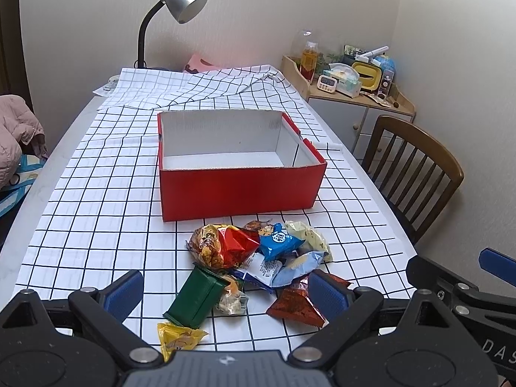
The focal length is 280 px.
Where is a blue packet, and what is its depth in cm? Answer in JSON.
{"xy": [279, 245], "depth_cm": 39.9}
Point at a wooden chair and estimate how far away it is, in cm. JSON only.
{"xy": [415, 167], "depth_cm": 97.9}
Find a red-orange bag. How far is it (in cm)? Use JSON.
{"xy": [222, 245], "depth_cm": 36.9}
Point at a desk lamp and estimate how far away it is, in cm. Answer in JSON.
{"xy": [173, 7], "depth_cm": 75.9}
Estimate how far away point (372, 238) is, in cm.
48.1
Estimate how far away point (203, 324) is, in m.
0.339
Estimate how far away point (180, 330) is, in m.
0.291
